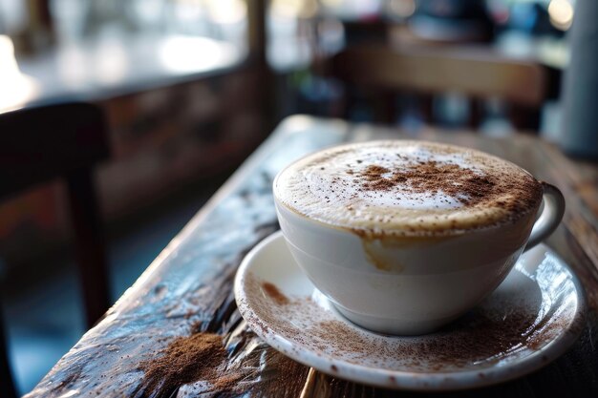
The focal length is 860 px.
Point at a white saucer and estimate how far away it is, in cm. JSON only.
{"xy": [427, 358], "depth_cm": 36.9}
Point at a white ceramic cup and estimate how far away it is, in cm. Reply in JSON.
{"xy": [412, 265], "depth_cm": 35.7}
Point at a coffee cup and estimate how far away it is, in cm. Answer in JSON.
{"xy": [411, 229], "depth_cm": 35.3}
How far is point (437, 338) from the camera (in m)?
0.39
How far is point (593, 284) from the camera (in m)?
0.46
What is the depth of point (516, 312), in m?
0.40
